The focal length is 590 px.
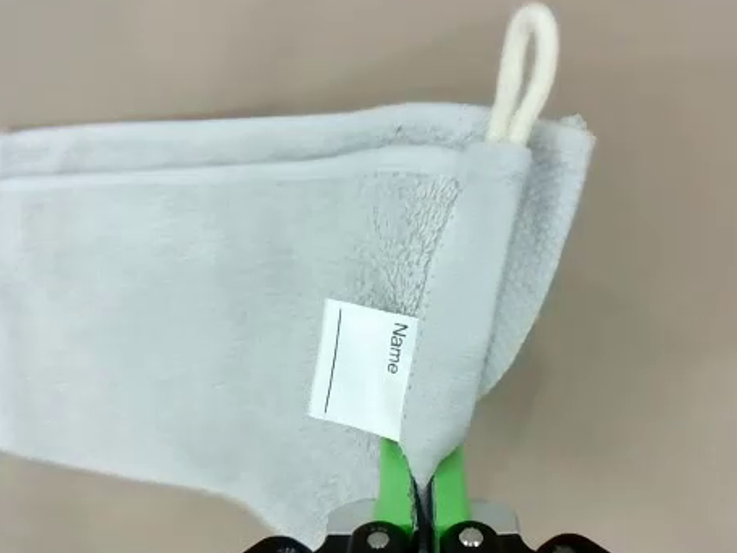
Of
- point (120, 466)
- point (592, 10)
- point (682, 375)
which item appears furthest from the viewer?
point (120, 466)

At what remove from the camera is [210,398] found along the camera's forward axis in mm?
271

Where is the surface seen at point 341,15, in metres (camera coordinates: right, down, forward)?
(-0.013, -0.119, 0.252)

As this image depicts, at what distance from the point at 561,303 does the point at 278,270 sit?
0.433ft

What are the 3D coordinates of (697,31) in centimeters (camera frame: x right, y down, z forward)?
(15.7, -12.1, 23.8)

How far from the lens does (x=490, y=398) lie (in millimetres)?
281

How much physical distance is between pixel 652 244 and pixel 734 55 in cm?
10.7

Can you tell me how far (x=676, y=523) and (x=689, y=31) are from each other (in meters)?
0.268

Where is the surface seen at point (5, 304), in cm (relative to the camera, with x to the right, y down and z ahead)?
(-20.8, 1.4, 29.4)

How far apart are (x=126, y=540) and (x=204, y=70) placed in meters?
0.276

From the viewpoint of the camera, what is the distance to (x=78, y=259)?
28.3 cm

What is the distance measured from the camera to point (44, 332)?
29.4 centimetres

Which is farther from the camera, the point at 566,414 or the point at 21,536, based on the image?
the point at 21,536

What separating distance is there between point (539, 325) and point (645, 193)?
0.082m

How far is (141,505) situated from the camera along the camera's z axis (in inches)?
12.32

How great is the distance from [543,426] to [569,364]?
0.035m

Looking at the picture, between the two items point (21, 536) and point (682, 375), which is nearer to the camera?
point (682, 375)

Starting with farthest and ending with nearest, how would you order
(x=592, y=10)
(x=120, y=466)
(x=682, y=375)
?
(x=120, y=466) → (x=682, y=375) → (x=592, y=10)

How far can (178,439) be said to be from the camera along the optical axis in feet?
0.950

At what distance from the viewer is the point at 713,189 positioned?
25.2cm

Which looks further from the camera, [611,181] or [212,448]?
[212,448]

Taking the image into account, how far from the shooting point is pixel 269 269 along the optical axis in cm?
24.9

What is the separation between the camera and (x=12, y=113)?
275mm
